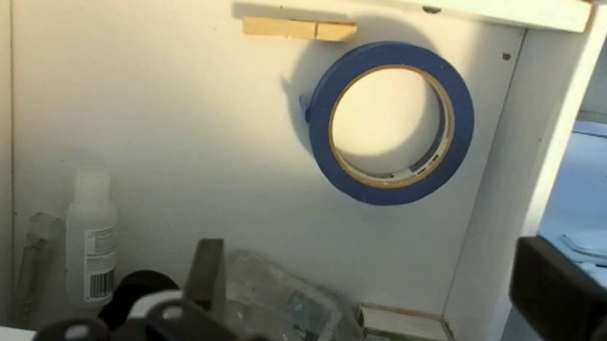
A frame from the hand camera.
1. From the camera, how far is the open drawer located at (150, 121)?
14.7 in
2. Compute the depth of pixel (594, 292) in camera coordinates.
5.1 in
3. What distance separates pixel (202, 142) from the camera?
14.9 in
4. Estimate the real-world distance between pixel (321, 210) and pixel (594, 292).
10.6 in
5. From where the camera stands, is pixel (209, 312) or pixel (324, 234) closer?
pixel (209, 312)
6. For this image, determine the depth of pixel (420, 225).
15.7 in
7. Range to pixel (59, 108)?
14.6 in
